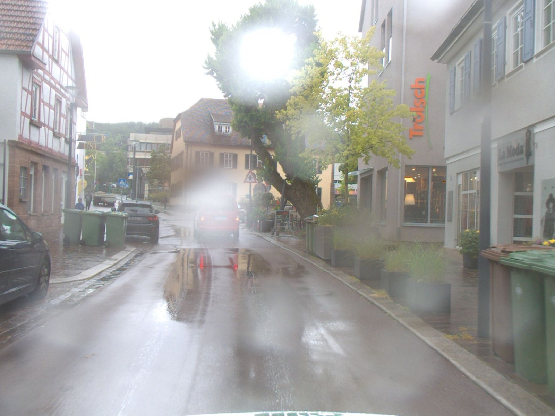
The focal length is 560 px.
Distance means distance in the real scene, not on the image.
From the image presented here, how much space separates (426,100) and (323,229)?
10.5 metres

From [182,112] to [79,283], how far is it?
54591 mm

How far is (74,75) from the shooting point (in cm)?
2548

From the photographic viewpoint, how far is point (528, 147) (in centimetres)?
1152

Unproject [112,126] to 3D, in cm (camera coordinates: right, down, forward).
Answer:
(-1399, -665, 4736)

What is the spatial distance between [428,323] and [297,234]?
18240mm

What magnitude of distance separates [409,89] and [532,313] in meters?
19.4

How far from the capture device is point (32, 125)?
64.5 ft

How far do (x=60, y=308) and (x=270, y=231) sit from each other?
19848 millimetres

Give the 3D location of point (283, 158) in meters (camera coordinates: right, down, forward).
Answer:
(0.26, -2.03, 23.92)

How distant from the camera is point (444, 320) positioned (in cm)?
758

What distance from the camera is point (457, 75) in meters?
17.2

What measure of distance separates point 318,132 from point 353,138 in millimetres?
1179

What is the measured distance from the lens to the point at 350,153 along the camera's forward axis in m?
15.0

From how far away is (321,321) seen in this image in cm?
735

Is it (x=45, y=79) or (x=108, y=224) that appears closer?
(x=108, y=224)

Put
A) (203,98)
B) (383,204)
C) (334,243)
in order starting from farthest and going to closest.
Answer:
1. (203,98)
2. (383,204)
3. (334,243)

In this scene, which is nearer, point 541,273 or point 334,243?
point 541,273

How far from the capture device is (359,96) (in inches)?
600

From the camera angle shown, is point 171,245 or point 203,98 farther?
point 203,98

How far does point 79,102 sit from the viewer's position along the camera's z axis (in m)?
25.6

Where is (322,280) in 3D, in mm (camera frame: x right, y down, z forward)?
(905, 1383, 11273)

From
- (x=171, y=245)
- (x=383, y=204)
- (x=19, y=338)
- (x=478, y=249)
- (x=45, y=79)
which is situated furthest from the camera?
(x=383, y=204)
